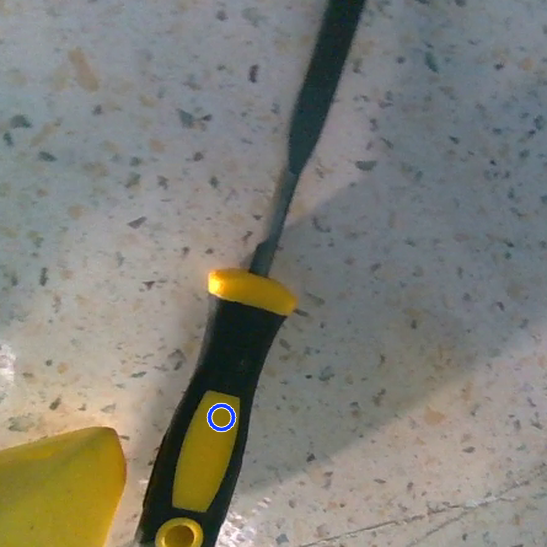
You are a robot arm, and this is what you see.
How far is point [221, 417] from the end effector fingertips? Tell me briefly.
Right now, point [221, 417] is 25 millimeters from the gripper tips.
